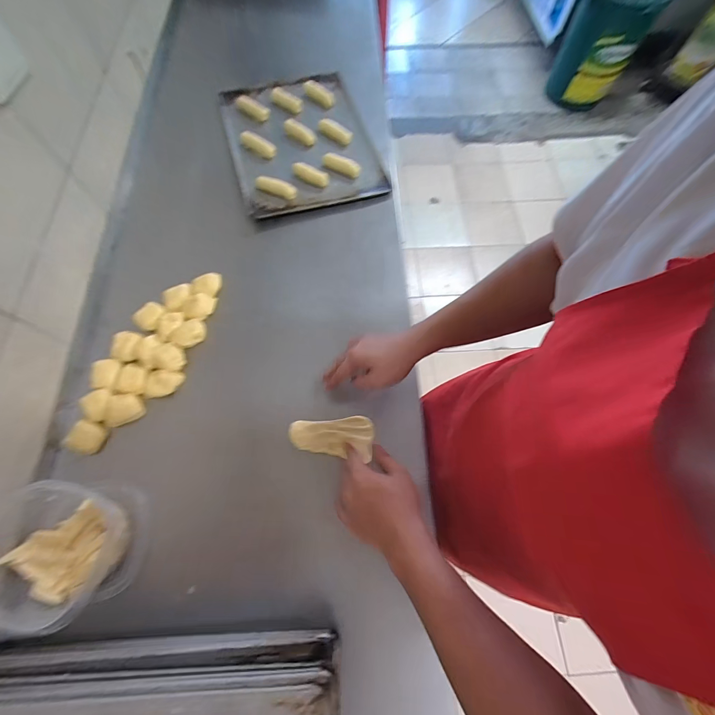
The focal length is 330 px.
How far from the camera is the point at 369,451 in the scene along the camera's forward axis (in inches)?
21.20

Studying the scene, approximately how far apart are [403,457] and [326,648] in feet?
1.386

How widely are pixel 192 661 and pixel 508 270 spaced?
1.879ft

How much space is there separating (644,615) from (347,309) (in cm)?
56.7

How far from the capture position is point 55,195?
574mm

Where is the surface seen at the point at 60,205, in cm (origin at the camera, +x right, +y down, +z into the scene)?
(-53.4, -27.3, 58.5)

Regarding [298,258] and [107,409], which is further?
[298,258]

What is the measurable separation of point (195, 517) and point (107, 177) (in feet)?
2.274

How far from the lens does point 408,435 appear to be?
0.764 m

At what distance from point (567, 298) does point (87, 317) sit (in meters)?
0.785

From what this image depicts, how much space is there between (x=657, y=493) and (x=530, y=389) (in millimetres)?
110

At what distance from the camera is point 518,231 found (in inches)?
74.34

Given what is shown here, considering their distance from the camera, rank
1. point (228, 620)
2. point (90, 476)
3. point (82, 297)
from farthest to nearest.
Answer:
point (82, 297)
point (90, 476)
point (228, 620)

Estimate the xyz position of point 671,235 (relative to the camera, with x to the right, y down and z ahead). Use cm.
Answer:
(18.6, -7.2, 19.3)

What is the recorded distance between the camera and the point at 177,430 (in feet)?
1.818

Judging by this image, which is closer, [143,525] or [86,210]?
[143,525]

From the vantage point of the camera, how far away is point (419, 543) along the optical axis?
0.356 meters

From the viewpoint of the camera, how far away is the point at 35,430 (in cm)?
50.1

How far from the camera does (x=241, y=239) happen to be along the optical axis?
0.712m

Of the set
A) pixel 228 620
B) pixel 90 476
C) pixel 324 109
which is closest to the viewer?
pixel 228 620

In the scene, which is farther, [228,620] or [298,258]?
[298,258]

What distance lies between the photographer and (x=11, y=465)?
465 millimetres

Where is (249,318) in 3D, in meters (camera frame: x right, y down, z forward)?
(-0.209, -0.074, 0.628)
